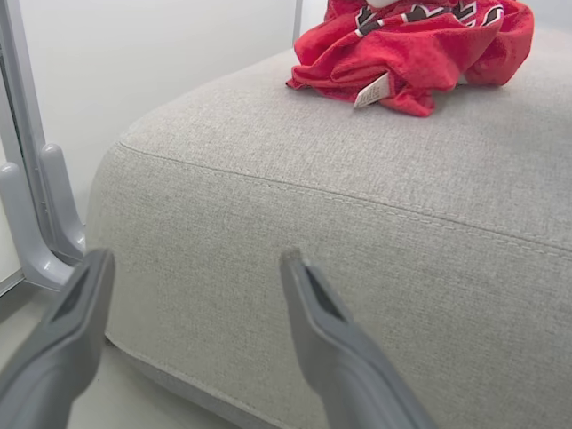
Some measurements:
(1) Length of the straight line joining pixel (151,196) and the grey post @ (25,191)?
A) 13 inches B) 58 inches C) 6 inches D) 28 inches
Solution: A
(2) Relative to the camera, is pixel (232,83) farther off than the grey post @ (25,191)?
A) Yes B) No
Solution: B
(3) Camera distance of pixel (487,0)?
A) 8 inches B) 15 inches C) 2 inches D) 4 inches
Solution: B
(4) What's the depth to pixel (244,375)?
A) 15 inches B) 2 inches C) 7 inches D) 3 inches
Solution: A
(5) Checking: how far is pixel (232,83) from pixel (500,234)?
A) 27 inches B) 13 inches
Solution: B
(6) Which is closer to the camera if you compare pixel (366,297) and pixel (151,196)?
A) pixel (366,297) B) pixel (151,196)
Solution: A
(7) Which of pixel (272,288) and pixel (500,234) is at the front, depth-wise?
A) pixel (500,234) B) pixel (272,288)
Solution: A
